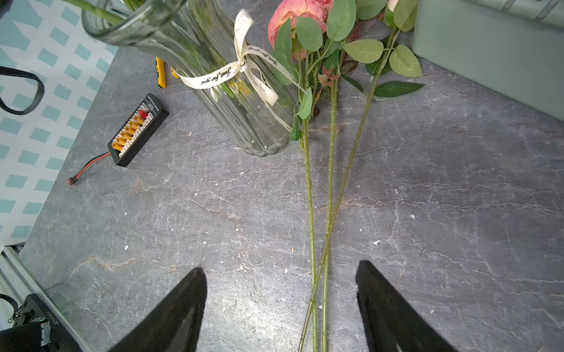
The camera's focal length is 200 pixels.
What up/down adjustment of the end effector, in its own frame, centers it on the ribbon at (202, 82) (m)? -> Up by 0.075 metres
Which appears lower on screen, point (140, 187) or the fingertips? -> The fingertips
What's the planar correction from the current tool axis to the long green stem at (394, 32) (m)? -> Right by 0.156 metres / up by 0.125 metres
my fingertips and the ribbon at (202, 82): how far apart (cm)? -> Approximately 15.7 centimetres
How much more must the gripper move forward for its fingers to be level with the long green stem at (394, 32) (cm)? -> Approximately 25.6 centimetres
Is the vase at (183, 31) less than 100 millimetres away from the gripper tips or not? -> No
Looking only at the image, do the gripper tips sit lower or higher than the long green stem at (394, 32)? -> Lower
